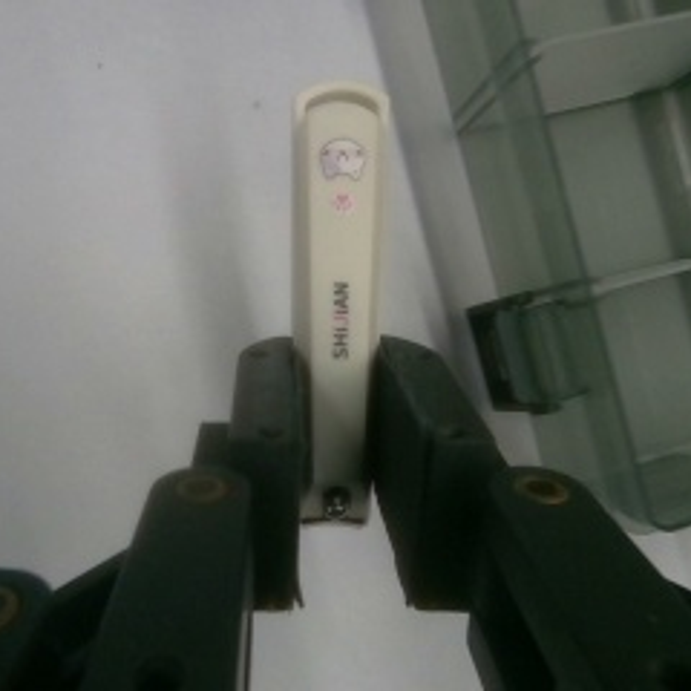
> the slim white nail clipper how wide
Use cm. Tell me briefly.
1.1 centimeters
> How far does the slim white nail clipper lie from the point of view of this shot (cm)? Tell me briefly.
Maybe 8.0 centimeters.
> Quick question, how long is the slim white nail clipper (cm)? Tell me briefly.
Estimated 6.1 centimeters.
